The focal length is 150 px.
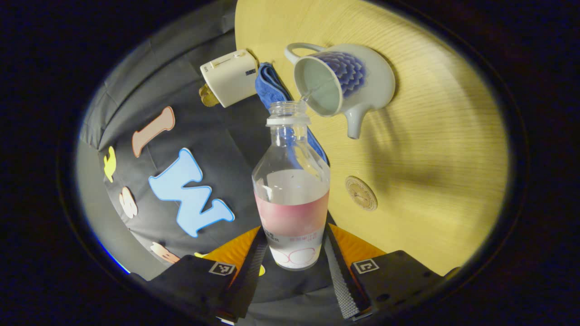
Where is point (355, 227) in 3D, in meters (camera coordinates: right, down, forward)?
(0.254, 0.272, 0.477)

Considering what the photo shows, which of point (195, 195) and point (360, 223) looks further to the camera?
point (195, 195)

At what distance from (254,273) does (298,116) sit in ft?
0.45

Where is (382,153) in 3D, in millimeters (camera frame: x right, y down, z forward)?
(135, -21, 181)

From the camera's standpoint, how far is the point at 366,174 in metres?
0.25

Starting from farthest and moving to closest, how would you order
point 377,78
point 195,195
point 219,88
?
point 195,195 → point 219,88 → point 377,78

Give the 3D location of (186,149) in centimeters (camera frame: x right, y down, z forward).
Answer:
(-43.6, -8.2, 48.6)

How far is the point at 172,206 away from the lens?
0.49 meters

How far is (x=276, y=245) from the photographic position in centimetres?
11.6

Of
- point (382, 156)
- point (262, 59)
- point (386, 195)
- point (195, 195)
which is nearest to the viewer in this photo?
point (382, 156)

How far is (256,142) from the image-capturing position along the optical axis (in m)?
0.56

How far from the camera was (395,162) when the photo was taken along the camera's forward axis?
164 mm

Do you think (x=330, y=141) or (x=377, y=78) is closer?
(x=377, y=78)

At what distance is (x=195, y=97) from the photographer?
47.4 centimetres

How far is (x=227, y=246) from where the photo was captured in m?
0.10

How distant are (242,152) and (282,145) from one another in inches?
19.09

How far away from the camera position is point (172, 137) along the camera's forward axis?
467mm

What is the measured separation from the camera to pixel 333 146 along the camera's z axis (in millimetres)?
303

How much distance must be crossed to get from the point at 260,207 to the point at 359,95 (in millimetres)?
125

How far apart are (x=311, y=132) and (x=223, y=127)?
371mm

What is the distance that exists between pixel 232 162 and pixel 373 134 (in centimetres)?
50.4

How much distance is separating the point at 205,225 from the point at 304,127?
676 mm

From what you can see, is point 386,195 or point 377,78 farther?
point 386,195
